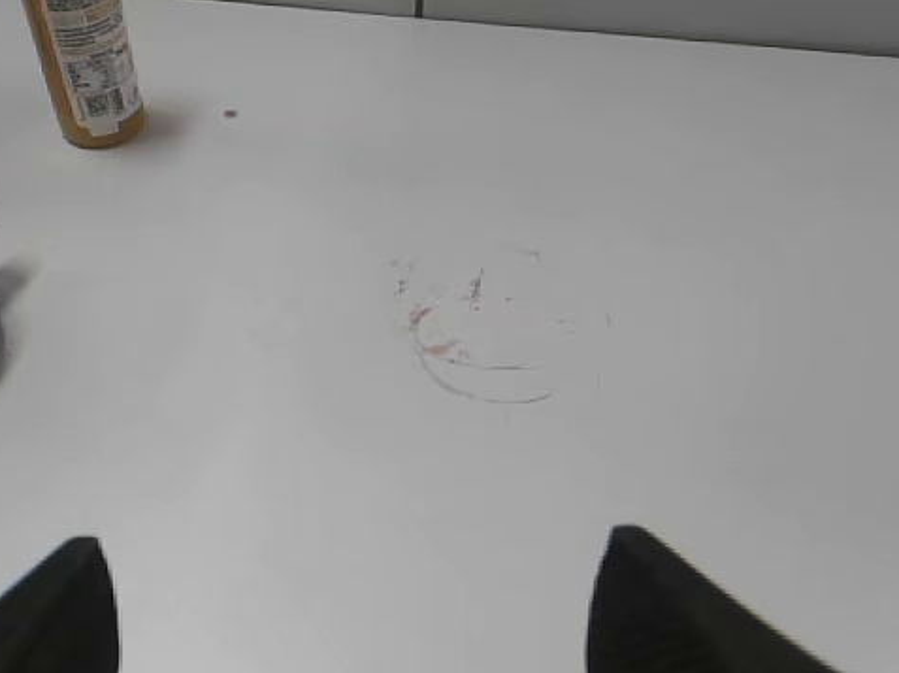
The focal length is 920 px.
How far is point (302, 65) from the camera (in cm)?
60.2
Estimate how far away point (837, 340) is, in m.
0.437
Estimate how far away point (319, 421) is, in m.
0.410
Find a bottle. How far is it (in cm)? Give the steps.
Position in the image: (81, 34)
Opposite edges: (45, 76), (130, 58)
Apparent size = sqrt((130 - 45)^2 + (76 - 58)^2) = 87 px
Actual size: about 4.7 cm
Depth = focal length * actual size / apparent size = 920 * 4.7 / 87 = 49.7 cm
